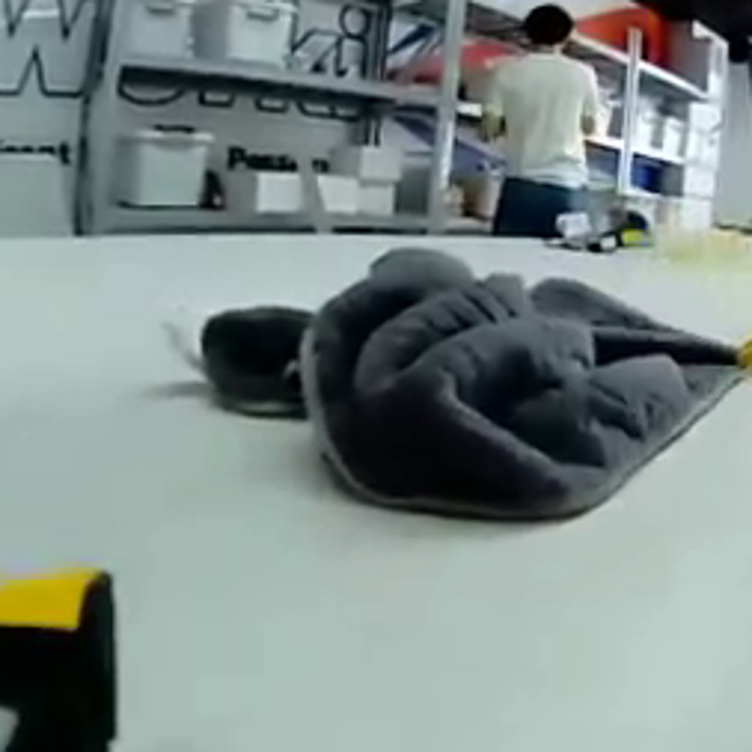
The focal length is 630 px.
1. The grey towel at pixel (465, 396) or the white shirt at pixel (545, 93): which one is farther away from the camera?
white shirt
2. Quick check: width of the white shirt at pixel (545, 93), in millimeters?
409
